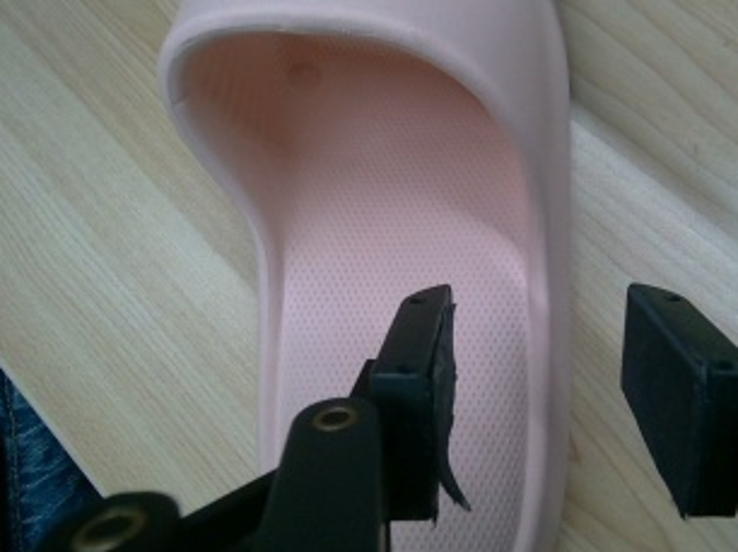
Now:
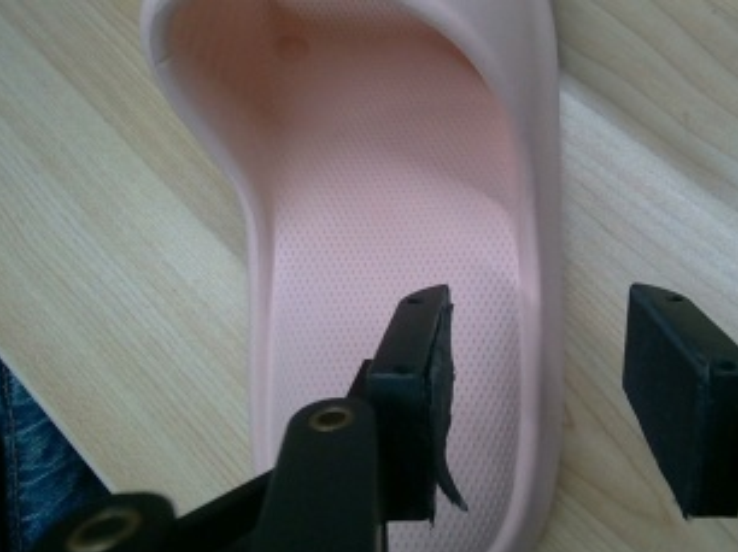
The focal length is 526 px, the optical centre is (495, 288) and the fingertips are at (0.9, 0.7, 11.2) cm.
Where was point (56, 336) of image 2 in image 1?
[64, 356]
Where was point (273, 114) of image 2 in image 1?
[285, 144]
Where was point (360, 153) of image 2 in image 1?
[371, 182]
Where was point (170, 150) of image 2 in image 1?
[180, 172]
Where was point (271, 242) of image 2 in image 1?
[281, 268]
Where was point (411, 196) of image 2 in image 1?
[420, 225]
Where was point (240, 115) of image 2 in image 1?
[252, 148]
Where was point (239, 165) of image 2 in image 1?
[251, 196]
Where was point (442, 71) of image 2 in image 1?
[453, 105]
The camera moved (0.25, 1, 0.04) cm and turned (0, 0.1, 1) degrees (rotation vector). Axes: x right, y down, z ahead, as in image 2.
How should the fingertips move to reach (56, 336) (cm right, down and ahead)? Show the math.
In image 1: (64, 356)
Lens distortion: small
Without the rotation = (64, 356) rotated by (0, -0.1, -1) degrees = (64, 364)
Shift in y = 364 − 336 = 28 px
Pixels from centre = 364 − 288 = 76 px
Depth = (focal length × move down − pixels from centre × move ahead) / shift = (526 × 1 − 76 × 0.04) / 28 = (526 − 3.04) / 28 = 522.96 / 28 = 18.7 cm
Right of the camera ≈ -15.8 cm
Down from the camera ≈ 1.7 cm
Offset = (right, down, depth) − fingertips = (-15.8, 1.7, 18.7) − (0.9, 0.7, 11.2) = (-16.7, 1.0, 7.5) cm
Would closing now pinch that exact spot? no
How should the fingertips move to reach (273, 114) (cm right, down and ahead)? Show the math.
In image 1: (285, 144)
Lens distortion: small
Without the rotation = (285, 144) rotated by (0, -0.1, -1) degrees = (281, 148)
Shift in y = 148 − 114 = 34 px
Pixels from centre = 148 − 288 = -140 px
Depth = (focal length × move down − pixels from centre × move ahead) / shift = (526 × 1 − (-140) × 0.04) / 34 = (526 − (-5.6)) / 34 = 531.6 / 34 = 15.6 cm
Right of the camera = (x − centre x) × depth / focal length = (273 − 495) × 15.6 / 526 = -6.6 cm
Down from the camera = (y − centre y) × depth / focal length = (114 − 288) × 15.6 / 526 = -5.2 cm
Offset = (right, down, depth) − fingertips = (-6.6, -5.2, 15.6) − (0.9, 0.7, 11.2) = (-7.5, -5.9, 4.4) cm
Would closing now pinch that exact spot? no
